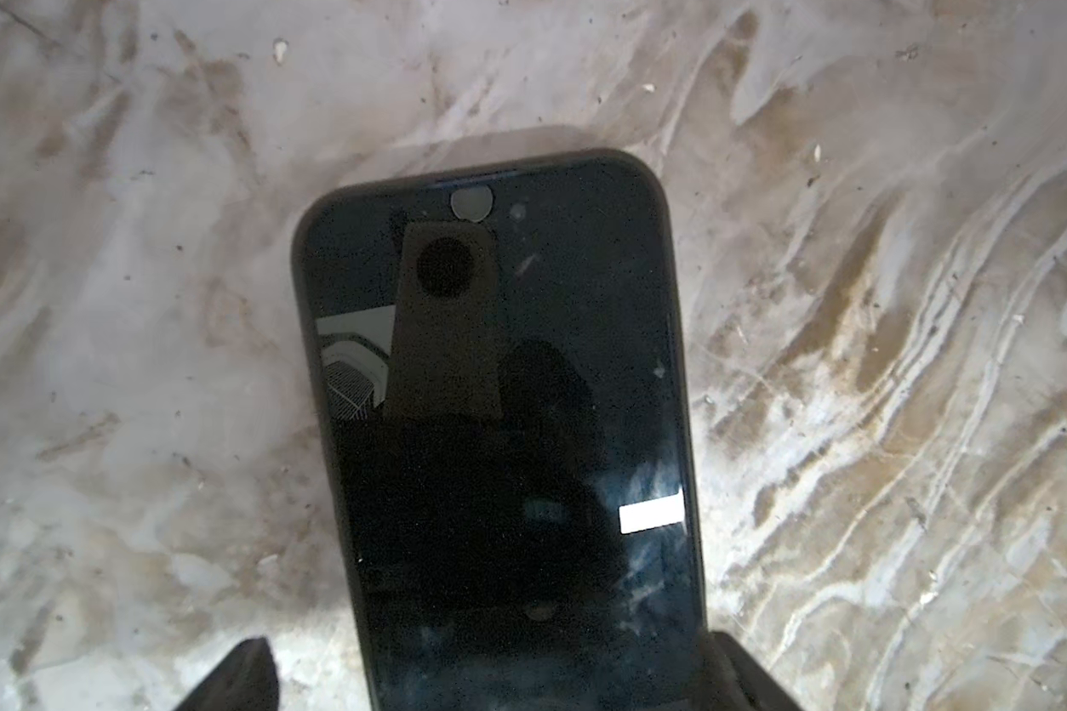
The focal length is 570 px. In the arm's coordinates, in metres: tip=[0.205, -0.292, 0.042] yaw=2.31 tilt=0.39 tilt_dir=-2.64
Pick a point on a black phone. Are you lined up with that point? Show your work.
Black phone: pixel (499, 483)
Where the gripper would land: (468, 589)
Offset right in the picture ≈ 0.006 m
Offset up in the picture ≈ 0.022 m
Picture right, in the arm's axes = (cos(yaw), sin(yaw)) = (cos(2.31), sin(2.31)) = (-0.674, 0.739)
Picture up, in the arm's axes = (-sin(yaw), cos(yaw)) = (-0.739, -0.674)
Move = offset right × picture right + offset up × picture up = 0.006 × (-0.674, 0.739) + 0.022 × (-0.739, -0.674) = (-0.020, -0.010) m
Target = tip + move = (0.205, -0.292) + (-0.020, -0.010) = (0.185, -0.302) m
Distance to move = √((-0.020)² + (-0.010)²) = 0.022 m
Lined up (within 0.02 m)? 0.022 ≥ 0.02, so no
